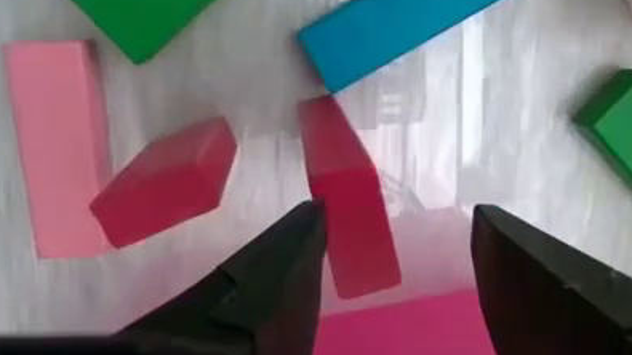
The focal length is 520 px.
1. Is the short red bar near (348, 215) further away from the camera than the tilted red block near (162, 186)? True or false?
false
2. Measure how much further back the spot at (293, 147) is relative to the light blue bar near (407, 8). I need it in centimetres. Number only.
3.0
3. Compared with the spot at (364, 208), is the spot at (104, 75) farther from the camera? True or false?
true
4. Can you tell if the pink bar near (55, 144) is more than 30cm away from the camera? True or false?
false
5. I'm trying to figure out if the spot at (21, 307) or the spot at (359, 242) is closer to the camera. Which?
spot at (359, 242)
